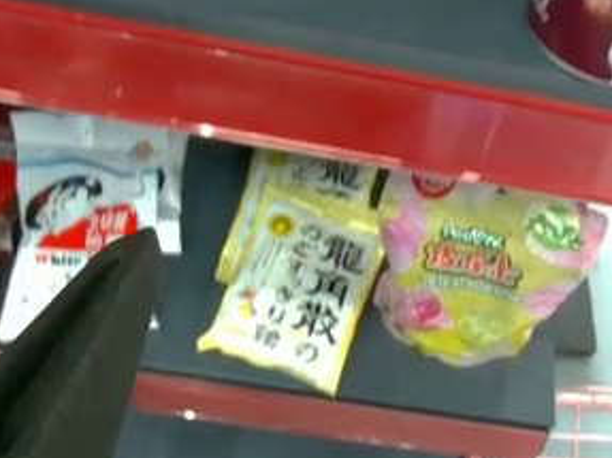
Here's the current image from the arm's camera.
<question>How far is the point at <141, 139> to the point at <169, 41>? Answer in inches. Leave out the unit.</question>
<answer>17.4</answer>
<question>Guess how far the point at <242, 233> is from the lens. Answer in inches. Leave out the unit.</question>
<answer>27.3</answer>
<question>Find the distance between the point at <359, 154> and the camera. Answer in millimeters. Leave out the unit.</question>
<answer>294</answer>
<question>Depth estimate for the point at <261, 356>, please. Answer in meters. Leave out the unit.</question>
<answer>0.632</answer>
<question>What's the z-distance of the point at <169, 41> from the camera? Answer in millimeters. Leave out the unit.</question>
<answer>279</answer>
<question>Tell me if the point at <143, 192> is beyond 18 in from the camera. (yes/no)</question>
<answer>yes</answer>
